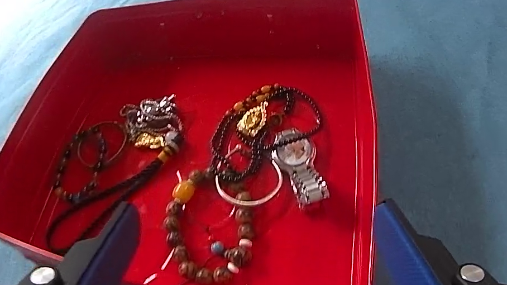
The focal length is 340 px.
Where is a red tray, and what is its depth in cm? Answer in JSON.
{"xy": [211, 50], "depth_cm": 31.9}
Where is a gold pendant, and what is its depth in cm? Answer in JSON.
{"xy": [251, 122], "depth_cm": 25.7}
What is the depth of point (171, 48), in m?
0.324
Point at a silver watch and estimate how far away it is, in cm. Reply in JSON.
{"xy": [295, 158], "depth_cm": 23.2}
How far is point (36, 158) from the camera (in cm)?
23.7
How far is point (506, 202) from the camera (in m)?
0.185
